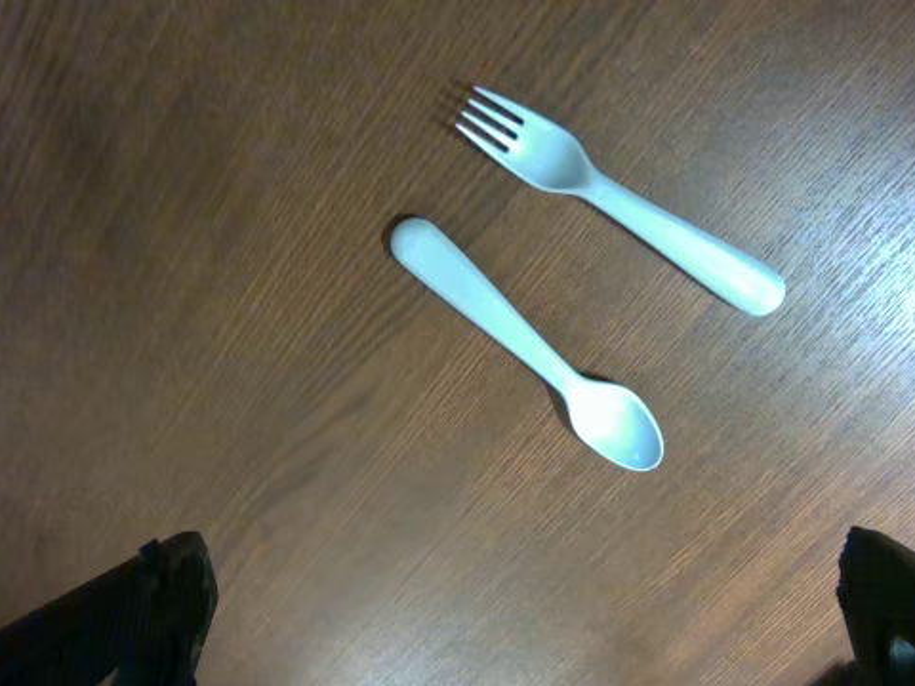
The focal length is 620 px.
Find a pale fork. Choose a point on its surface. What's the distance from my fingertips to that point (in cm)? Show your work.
Where the fingertips would meet: pixel (509, 567), depth ≈ 9.5 cm
Pale fork: pixel (536, 149), depth ≈ 25.1 cm
Ahead = object depth − fingertip depth = 25.1 − 9.5 = 15.6 cm
Right of the fingertips ≈ 1.1 cm
Down from the fingertips ≈ -11.2 cm
Distance = √(ahead² + right² + down²) = √(15.6² + 1.1² + (-11.2)²) = 19.2 cm
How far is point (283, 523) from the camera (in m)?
0.32
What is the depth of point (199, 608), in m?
0.09
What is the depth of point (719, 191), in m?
0.26
